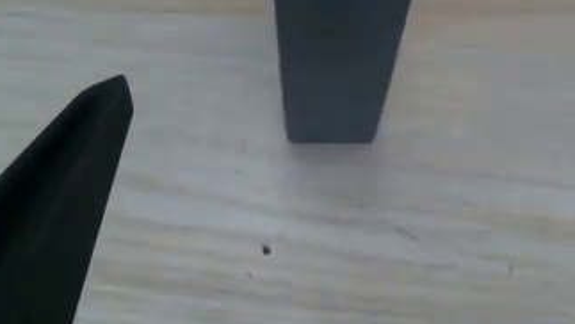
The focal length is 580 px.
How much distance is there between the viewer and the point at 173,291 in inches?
7.68

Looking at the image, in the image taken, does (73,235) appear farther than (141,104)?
No

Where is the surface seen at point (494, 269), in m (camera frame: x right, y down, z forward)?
(0.071, 0.037, 0.197)

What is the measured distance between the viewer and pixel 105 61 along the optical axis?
0.747ft

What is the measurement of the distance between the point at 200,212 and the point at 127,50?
0.074 metres

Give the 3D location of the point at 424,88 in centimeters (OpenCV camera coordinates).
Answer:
(5.4, -2.9, 22.4)

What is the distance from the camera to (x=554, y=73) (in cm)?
22.5

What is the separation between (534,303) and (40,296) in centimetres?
16.3

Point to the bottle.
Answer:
(344, 29)

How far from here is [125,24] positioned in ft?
0.768

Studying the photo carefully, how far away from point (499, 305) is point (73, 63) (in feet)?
0.589

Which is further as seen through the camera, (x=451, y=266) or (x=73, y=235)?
(x=451, y=266)

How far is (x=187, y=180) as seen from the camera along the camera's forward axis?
0.686ft

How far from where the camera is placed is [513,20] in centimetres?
23.4

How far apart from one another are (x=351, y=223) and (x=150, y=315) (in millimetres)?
73

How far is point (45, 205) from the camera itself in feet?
0.289

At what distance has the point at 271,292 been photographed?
0.640 ft
